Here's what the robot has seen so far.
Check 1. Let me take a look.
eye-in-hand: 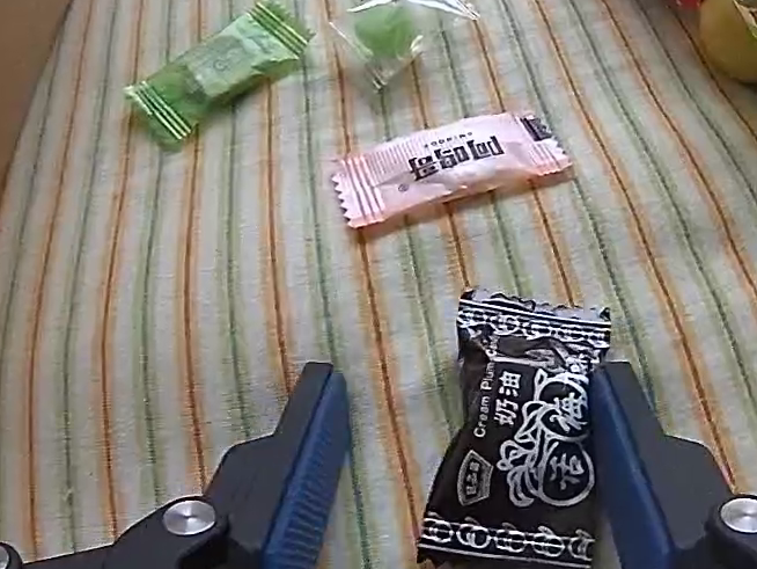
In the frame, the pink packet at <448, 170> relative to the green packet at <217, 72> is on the right.
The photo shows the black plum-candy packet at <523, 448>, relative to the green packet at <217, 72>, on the right.
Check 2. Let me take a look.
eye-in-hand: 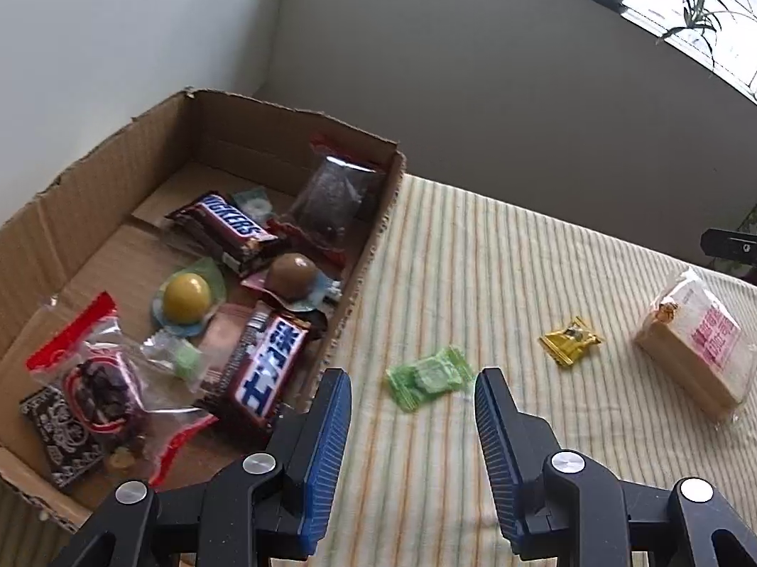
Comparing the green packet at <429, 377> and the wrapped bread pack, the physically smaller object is the green packet.
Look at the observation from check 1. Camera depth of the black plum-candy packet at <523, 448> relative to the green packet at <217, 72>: closer.
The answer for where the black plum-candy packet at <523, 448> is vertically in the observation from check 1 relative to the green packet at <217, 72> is down.
